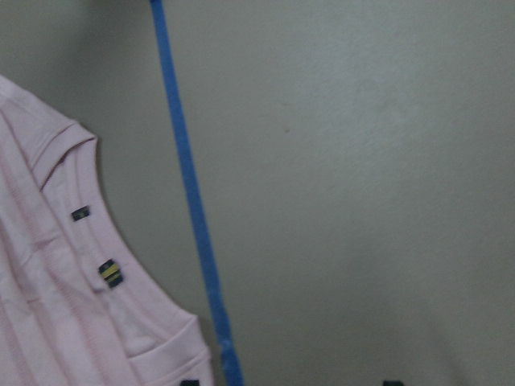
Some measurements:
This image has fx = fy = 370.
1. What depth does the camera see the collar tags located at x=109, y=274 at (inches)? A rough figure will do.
10 in
